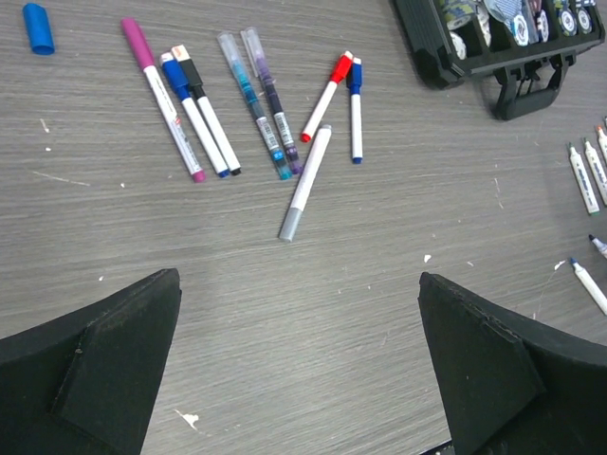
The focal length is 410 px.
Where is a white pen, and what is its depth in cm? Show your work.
Position in the image: (323, 135)
Endpoints: (284, 241), (327, 125)
Span in the image = √((327 − 284)² + (241 − 125)²) = 124 px
True span ≈ 12.1 cm
Distance = focal length × true span / span in the image = 410 × 12.1 / 124 = 40.0 cm
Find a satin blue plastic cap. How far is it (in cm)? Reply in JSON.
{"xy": [38, 42], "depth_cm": 29.2}
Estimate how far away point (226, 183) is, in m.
0.354
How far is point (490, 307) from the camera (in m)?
0.103
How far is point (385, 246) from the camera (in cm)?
42.1
